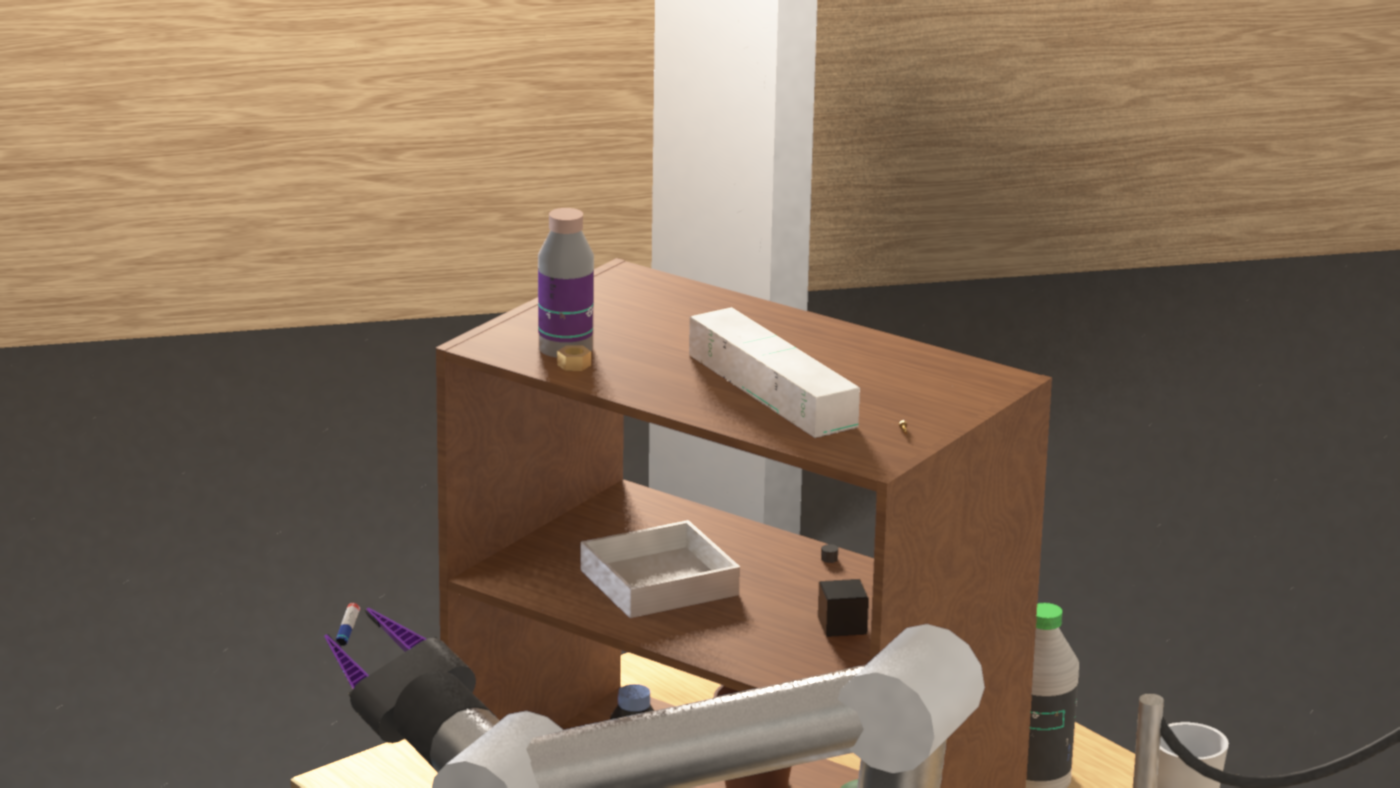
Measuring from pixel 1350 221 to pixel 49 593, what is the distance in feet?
9.448

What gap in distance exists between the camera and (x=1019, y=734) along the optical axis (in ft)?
10.414

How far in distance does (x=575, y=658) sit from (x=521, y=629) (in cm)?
11.0

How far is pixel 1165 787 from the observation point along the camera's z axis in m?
3.198

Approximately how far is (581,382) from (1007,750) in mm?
531

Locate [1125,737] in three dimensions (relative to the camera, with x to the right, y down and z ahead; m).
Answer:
(0.642, 0.519, 5.211)

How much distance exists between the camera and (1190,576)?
5712mm

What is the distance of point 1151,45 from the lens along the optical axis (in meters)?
6.795

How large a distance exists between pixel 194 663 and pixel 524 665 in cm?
215.5

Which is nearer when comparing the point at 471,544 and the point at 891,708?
the point at 891,708

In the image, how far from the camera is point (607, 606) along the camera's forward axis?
3131 millimetres

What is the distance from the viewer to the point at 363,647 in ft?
17.821

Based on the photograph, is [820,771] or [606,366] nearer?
[606,366]

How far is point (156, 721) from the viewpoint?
5.203 m

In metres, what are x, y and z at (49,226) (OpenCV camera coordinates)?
(-1.212, -0.312, 6.433)

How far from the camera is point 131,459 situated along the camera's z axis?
605.8 cm

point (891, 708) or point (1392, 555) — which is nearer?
point (891, 708)
